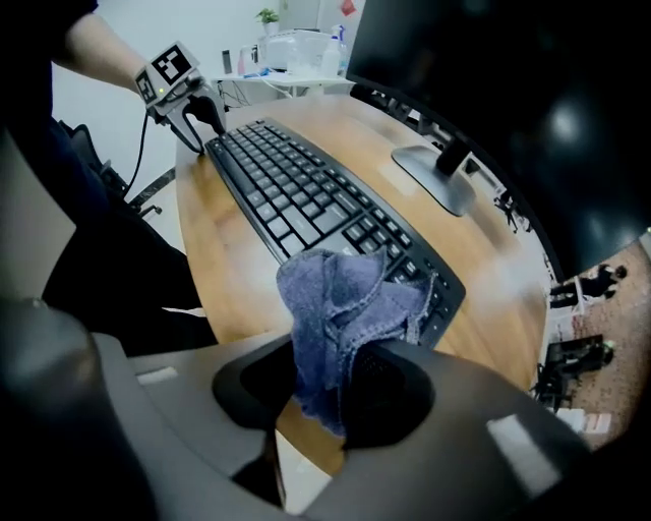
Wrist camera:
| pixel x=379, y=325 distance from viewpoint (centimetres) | 7.6 |
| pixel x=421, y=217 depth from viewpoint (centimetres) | 20.6 |
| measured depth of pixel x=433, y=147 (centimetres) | 34.0 |
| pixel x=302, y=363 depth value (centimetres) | 7.3 |
